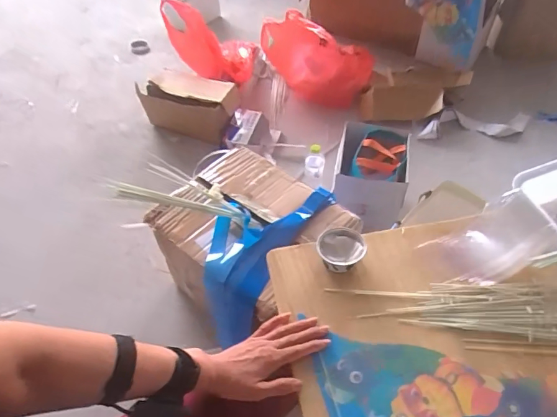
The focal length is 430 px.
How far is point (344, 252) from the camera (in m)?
0.742
